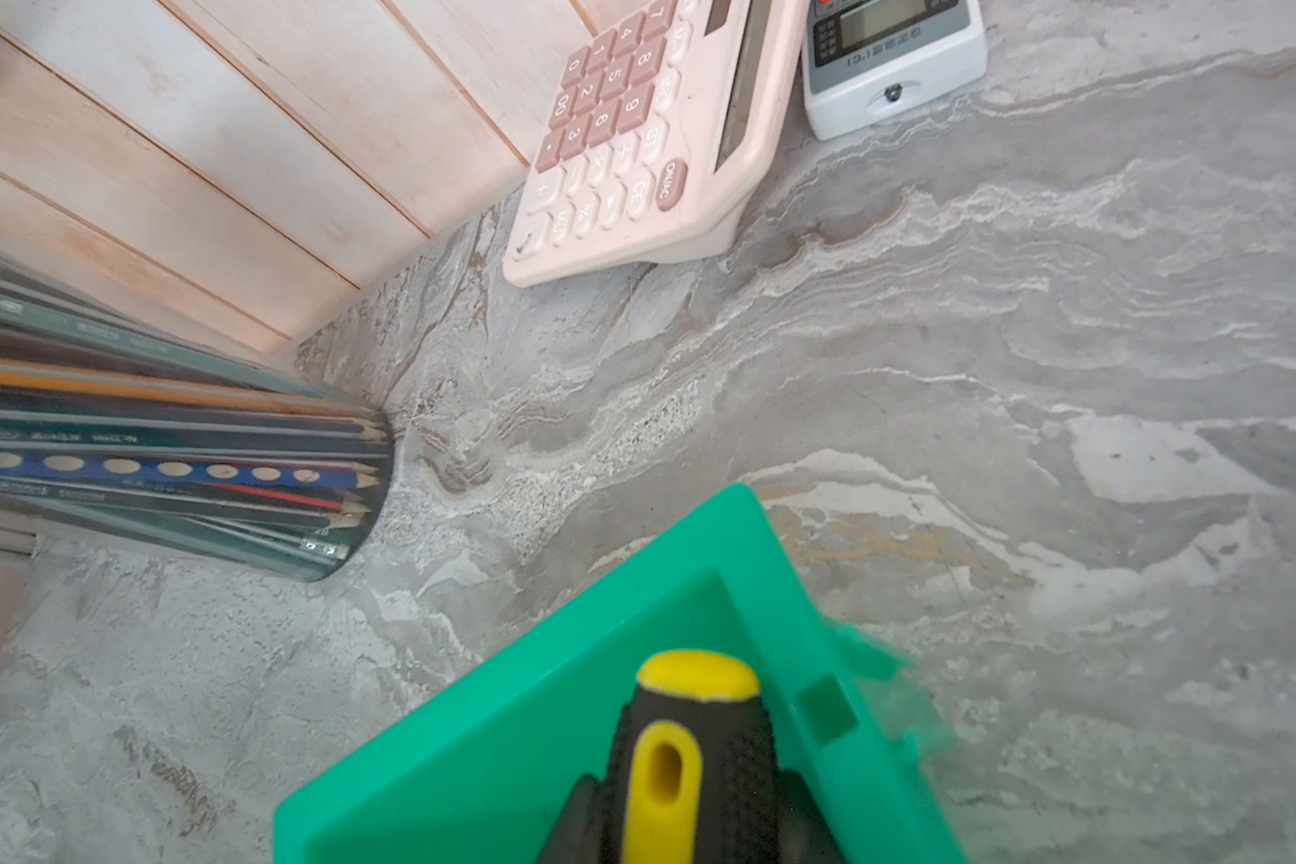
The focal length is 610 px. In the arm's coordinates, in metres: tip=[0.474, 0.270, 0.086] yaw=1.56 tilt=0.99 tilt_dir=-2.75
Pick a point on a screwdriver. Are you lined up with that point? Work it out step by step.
Screwdriver: at (693, 809)
Going straight down, the gripper lands at: (699, 810)
Error right in the picture ≈ 0.010 m
Error up in the picture ≈ 0.002 m
Picture right, in the arm's axes = (cos(yaw), sin(yaw)) = (cos(1.56), sin(1.56)) = (0.011, 1.000)
Picture up, in the arm's axes = (-sin(yaw), cos(yaw)) = (-1.000, 0.011)
Move = error right · picture right + error up · picture up = 0.010 · (0.011, 1.000) + 0.002 · (-1.000, 0.011) = (-0.002, 0.010) m
New position = tip + move = (0.474, 0.270) + (-0.002, 0.010) = (0.472, 0.280) m
Distance to move = √((-0.002)² + 0.010²) = 0.010 m
Lined up (within 0.02 m)? 0.010 < 0.02, so yes
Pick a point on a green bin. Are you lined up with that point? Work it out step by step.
Green bin: at (420, 821)
Going straight down, the gripper lands at: (699, 810)
Error right in the picture ≈ -0.063 m
Error up in the picture ≈ -0.005 m
Picture right, in the arm's axes = (cos(yaw), sin(yaw)) = (cos(1.56), sin(1.56)) = (0.011, 1.000)
Picture up, in the arm's axes = (-sin(yaw), cos(yaw)) = (-1.000, 0.011)
Move = error right · picture right + error up · picture up = -0.063 · (0.011, 1.000) + (-0.005) · (-1.000, 0.011) = (0.004, -0.063) m
New position = tip + move = (0.474, 0.270) + (0.004, -0.063) = (0.478, 0.207) m
Distance to move = √(0.004² + (-0.063)²) = 0.063 m
Lined up (within 0.02 m)? 0.063 ≥ 0.02, so no
